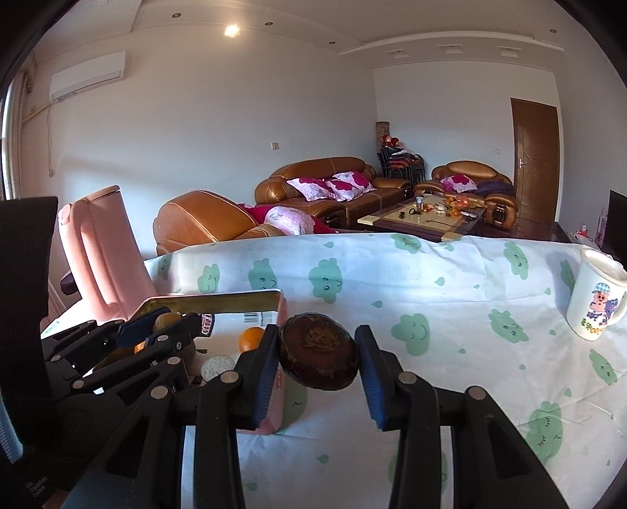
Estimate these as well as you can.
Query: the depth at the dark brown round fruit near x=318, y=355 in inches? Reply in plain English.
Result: Around 4.0 inches.
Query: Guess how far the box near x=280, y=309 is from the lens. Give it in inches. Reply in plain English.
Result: About 9.3 inches from the camera.
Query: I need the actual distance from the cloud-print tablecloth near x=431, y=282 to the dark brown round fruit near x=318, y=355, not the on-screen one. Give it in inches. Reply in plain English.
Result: Around 9.4 inches.
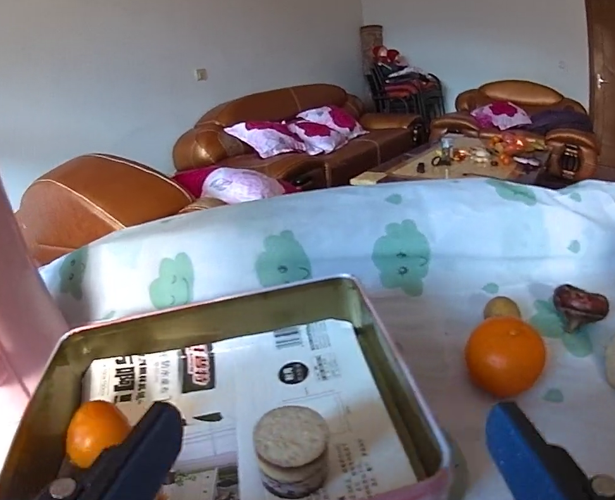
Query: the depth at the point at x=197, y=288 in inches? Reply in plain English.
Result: Around 12.3 inches.
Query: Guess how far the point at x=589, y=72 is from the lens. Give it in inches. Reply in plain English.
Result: About 117.7 inches from the camera.
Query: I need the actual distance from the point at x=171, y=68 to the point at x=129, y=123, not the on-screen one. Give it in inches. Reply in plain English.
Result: Around 20.5 inches.
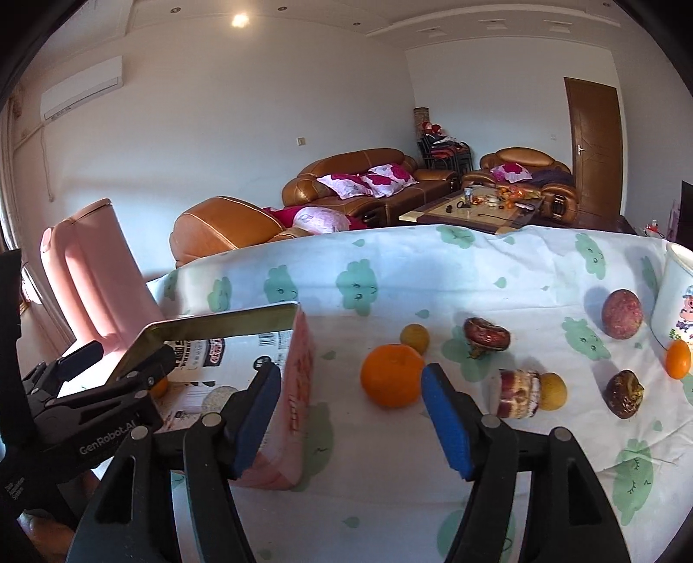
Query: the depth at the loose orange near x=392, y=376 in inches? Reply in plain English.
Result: Around 6.6 inches.
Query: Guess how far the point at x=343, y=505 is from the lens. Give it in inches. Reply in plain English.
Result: About 4.8 inches from the camera.
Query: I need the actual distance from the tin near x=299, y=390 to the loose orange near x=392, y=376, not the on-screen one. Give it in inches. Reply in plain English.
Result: Around 2.6 inches.
